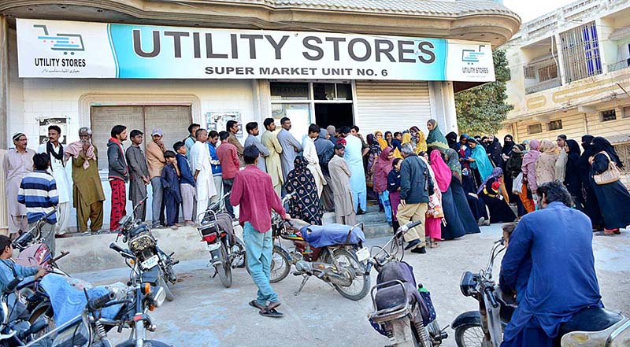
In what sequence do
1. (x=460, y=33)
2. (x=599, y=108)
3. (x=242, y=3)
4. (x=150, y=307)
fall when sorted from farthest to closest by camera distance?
(x=599, y=108)
(x=460, y=33)
(x=242, y=3)
(x=150, y=307)

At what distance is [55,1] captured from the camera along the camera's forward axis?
769cm

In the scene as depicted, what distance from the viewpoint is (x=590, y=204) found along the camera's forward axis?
7.98m

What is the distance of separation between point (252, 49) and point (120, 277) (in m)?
5.32

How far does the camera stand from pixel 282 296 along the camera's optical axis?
17.9ft

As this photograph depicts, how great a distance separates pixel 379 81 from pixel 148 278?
31.4 ft

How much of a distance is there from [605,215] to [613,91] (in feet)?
59.5

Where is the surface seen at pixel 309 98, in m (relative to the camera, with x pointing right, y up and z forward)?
(-0.14, 1.82, 11.09)

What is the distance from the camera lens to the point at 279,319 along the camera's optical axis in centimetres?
466

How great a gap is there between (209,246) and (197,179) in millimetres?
2695

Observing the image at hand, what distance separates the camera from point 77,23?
8383mm

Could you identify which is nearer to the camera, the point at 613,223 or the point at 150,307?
the point at 150,307

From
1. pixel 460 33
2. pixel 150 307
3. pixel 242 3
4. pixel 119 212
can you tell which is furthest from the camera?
pixel 460 33

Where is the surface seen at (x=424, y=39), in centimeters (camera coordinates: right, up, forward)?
(264, 322, 1094)

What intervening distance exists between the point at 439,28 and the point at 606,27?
17923 millimetres

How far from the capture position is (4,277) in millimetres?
3570

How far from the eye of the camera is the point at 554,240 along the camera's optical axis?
2.75m

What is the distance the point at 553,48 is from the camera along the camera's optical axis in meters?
26.3

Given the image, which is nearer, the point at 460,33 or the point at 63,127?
the point at 63,127

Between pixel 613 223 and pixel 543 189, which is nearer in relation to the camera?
pixel 543 189

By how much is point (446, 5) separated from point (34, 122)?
31.3 feet

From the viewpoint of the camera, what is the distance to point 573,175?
8.20 meters

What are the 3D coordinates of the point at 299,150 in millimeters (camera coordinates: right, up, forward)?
(-298, 443, 8828)
